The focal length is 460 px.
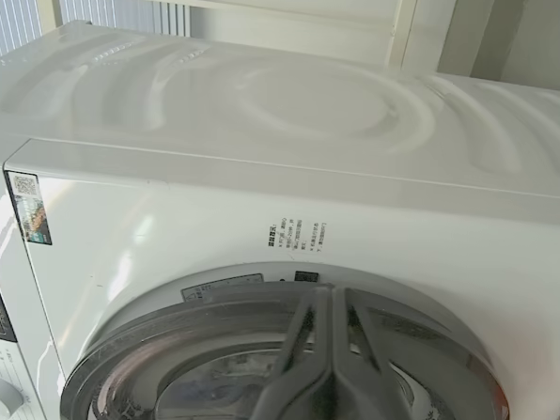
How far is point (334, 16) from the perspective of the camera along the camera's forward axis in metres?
1.183

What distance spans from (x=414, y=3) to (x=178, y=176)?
93.3cm

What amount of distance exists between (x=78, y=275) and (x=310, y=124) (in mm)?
276

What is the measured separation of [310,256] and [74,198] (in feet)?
0.677

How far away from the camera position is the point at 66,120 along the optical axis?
46.1 centimetres

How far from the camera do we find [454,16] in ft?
3.732

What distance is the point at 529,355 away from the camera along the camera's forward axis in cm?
46.4

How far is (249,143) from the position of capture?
453 millimetres

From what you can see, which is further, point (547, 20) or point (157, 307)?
point (547, 20)

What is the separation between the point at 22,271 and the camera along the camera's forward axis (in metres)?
0.447

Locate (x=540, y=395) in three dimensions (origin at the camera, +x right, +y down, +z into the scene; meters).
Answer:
(0.300, 0.213, 0.498)

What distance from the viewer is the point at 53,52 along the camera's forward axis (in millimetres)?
618

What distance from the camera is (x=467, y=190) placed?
0.416 m

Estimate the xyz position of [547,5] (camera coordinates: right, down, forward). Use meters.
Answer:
(0.523, -0.402, 0.865)

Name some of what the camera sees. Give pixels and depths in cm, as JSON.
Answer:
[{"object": "machine", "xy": [318, 172], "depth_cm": 41.8}]

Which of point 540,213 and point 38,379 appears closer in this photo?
point 540,213

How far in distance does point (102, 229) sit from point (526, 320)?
0.412 m

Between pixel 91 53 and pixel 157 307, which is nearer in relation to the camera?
pixel 157 307
